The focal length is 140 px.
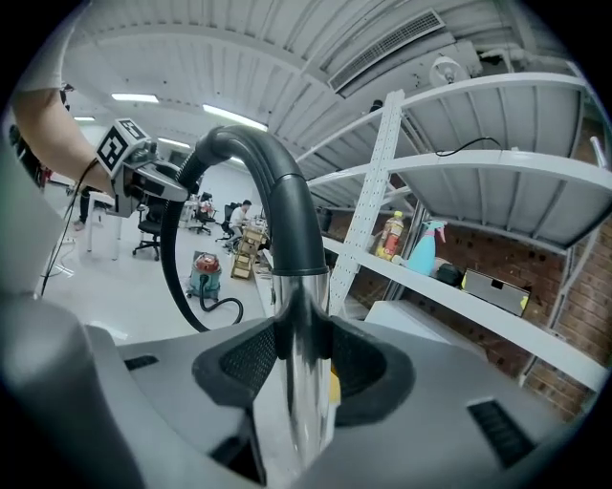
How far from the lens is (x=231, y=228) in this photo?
3416 millimetres

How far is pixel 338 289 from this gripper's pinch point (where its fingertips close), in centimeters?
55.6

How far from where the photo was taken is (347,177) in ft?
2.48

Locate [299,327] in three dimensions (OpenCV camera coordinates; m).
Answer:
(-0.003, 0.055, 0.093)

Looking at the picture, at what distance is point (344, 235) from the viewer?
5.333 ft

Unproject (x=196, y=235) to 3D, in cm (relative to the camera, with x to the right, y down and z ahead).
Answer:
(-294.8, -34.0, 340.4)

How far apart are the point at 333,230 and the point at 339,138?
1073 mm

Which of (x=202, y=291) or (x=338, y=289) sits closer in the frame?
(x=338, y=289)

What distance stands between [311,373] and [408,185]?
84.8 cm

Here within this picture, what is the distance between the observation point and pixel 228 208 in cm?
370.4

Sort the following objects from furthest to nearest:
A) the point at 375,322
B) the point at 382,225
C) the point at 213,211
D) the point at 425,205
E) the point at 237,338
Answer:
1. the point at 213,211
2. the point at 382,225
3. the point at 425,205
4. the point at 375,322
5. the point at 237,338

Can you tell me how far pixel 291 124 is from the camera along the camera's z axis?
236.1cm

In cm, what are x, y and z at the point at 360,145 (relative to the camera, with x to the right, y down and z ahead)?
(47.4, -86.4, 102.7)

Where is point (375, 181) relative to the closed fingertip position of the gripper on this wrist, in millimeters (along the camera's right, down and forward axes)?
(320, -347, 468)

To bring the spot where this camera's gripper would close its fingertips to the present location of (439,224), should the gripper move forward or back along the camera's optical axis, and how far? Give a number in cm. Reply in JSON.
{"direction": "forward", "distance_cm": 27.7}

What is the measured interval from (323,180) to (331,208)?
96.0 centimetres

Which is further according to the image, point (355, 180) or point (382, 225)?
point (382, 225)

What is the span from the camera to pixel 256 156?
10.4 centimetres

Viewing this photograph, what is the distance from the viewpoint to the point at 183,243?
2.57 metres

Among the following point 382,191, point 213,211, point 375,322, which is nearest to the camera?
point 375,322

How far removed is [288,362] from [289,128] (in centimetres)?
355.4

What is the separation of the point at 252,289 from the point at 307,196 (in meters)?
2.07

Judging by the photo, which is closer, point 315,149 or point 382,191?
point 382,191

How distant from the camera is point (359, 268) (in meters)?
0.60

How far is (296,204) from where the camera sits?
0.316 feet

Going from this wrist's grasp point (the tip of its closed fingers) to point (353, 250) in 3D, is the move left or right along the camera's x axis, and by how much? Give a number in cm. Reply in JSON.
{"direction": "right", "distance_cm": 21.5}

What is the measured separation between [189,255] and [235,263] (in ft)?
3.36
